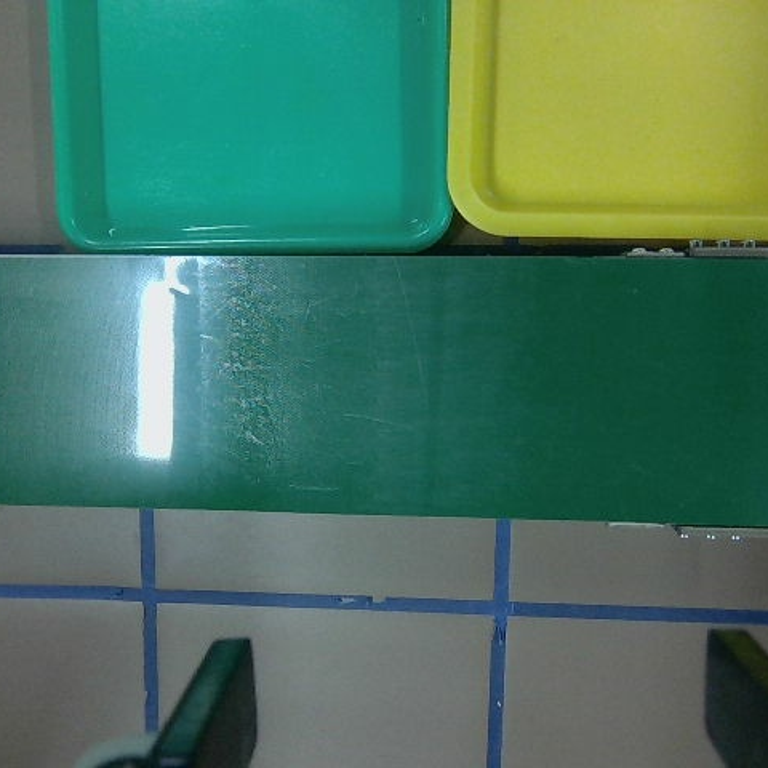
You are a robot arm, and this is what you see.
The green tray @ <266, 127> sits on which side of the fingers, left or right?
left
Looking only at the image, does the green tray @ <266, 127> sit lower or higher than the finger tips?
higher
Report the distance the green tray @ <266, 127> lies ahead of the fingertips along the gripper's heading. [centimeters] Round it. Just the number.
35
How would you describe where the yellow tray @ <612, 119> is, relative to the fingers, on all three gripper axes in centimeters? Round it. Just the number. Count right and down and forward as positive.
+11, -19, +33
